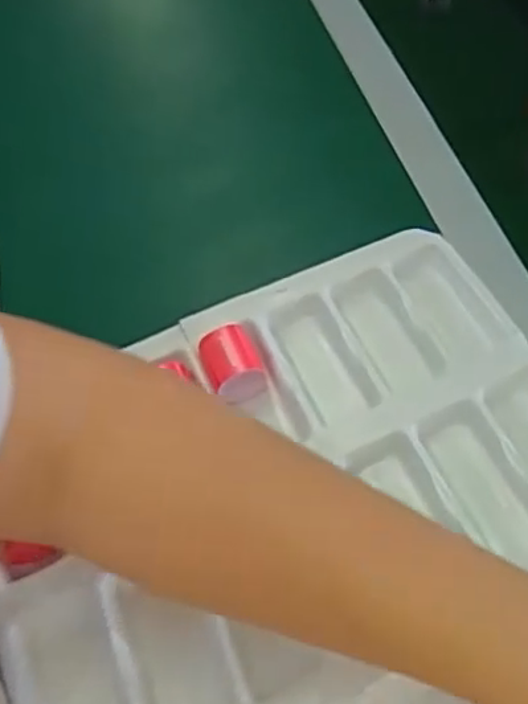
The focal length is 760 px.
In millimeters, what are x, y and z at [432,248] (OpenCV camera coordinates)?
(112, -68, 485)

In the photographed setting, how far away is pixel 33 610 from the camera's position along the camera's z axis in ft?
1.34

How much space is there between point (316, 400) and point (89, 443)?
16.7 cm

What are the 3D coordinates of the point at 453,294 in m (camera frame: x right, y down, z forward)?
(0.122, -0.037, 0.470)

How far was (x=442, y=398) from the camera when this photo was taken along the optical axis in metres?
0.43

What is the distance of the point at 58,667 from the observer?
15.80 inches

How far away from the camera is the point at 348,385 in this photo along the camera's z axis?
450 mm

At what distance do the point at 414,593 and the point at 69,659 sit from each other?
202mm

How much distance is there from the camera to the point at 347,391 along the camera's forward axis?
448 mm

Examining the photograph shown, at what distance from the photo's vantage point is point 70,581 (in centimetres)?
41.4

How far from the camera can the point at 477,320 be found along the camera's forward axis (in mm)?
458

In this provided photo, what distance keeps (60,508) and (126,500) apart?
27 millimetres

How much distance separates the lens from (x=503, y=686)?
0.27 metres

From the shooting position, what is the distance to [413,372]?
44.7 cm

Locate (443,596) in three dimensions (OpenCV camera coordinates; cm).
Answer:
(6.6, 8.7, 27.6)

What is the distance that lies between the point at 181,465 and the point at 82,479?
41 millimetres
